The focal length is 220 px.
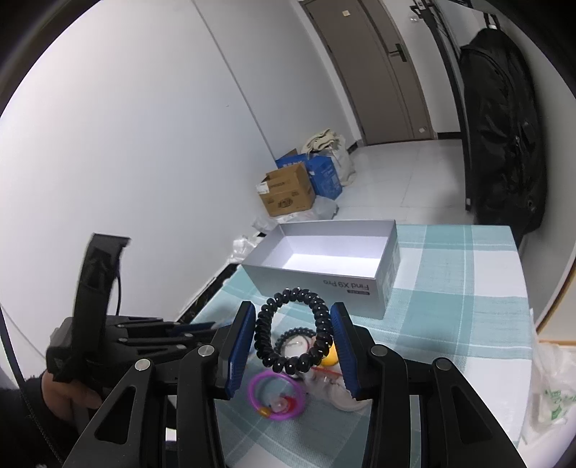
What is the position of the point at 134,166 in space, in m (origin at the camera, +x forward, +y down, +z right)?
(0.737, -0.365, -0.698)

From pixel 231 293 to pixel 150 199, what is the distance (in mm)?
776

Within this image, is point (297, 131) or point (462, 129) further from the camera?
point (297, 131)

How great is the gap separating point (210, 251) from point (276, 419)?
1.031 meters

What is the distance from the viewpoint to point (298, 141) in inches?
60.65

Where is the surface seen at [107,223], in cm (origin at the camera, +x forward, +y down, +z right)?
(67.9, -11.3, -77.9)

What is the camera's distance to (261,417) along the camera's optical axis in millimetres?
168

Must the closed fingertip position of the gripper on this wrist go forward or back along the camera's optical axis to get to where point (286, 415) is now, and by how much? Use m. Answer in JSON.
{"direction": "forward", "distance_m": 0.025}

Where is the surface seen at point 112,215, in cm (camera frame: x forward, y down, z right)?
(69.3, -14.4, -76.4)

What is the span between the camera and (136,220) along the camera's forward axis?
30.83 inches

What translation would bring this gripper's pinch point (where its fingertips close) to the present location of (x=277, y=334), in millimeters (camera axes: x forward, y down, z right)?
(123, 64, -20)

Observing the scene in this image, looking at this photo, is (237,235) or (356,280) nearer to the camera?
(356,280)

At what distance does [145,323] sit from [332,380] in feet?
0.634

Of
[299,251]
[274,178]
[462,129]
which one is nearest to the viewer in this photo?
[299,251]

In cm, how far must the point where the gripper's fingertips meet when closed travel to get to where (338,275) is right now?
8.3

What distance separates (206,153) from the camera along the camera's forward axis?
1.008 m

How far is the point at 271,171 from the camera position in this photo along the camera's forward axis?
127.7cm

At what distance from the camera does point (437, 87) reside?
134.9 cm

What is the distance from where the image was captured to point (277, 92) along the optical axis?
1325mm

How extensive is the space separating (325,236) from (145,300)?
928 millimetres

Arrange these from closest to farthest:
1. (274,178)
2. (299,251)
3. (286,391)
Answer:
(286,391), (299,251), (274,178)

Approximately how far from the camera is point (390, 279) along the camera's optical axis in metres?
0.225

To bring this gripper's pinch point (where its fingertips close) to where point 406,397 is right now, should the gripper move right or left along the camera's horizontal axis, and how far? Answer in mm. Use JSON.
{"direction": "right", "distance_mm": 31}

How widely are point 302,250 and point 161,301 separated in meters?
0.877

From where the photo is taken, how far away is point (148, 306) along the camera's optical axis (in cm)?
84.7

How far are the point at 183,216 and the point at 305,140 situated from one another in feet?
3.726

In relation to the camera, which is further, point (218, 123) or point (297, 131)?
point (297, 131)
